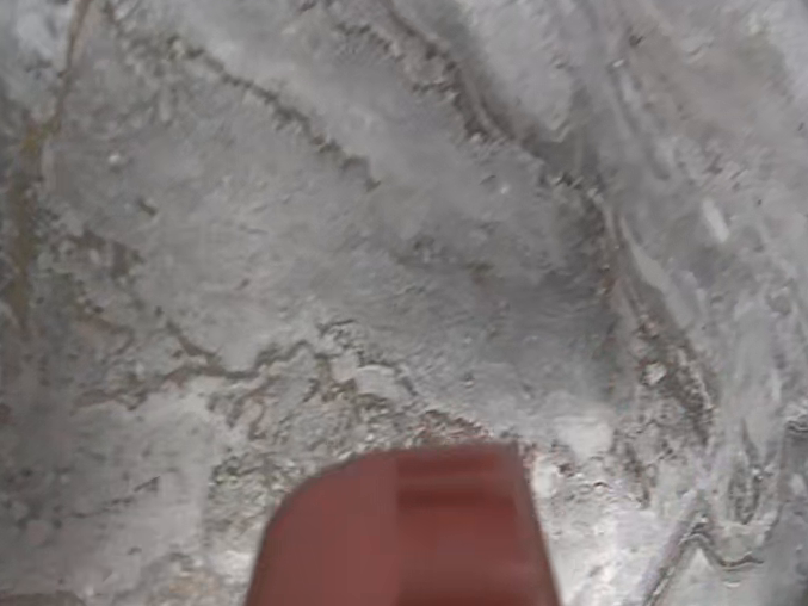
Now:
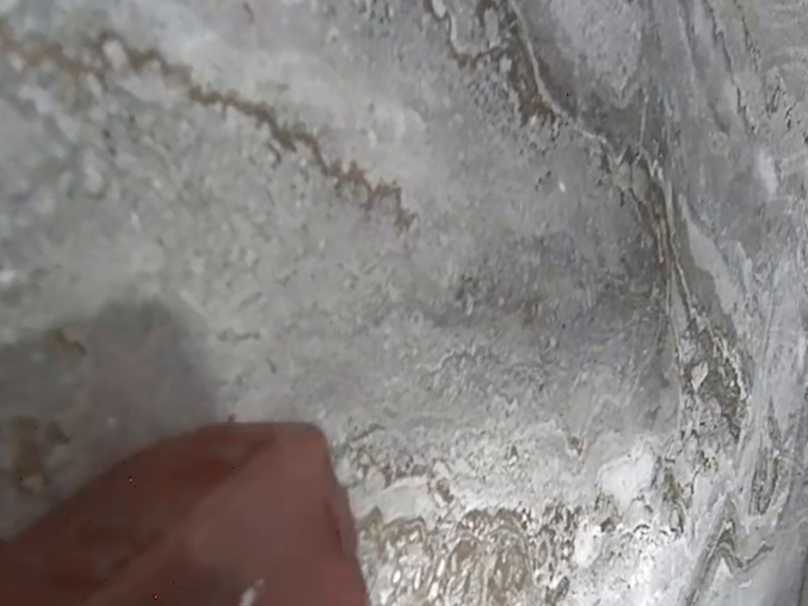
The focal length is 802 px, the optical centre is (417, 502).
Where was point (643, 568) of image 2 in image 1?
[607, 522]
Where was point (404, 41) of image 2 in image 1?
[369, 68]
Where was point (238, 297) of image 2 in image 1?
[252, 205]
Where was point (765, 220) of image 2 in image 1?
[718, 260]
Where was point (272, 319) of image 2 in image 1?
[275, 225]
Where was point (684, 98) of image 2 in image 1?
[619, 145]
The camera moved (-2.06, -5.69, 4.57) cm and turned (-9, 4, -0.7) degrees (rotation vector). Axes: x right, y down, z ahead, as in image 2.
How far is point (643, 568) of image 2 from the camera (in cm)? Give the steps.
In image 1: (607, 522)
Lens distortion: small
With the camera's turn undone = (607, 522) rotated by (9, -4, 0.7) degrees = (550, 398)
Shift in y = 398 − 568 = -170 px
Pixels from centre = 398 − 502 = -104 px
Depth = (focal length × move down − pixels from centre × move ahead) / shift = (802 × (-5.69) − (-104) × 4.57) / (-170) = (-4563.38 − (-475.28)) / (-170) = -4088.1 / (-170) = 24.0 cm
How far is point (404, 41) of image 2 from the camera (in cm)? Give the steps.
In image 1: (369, 68)
Lens distortion: small, but non-square pixels can throw off triangulation
Depth ≈ 12.6 cm
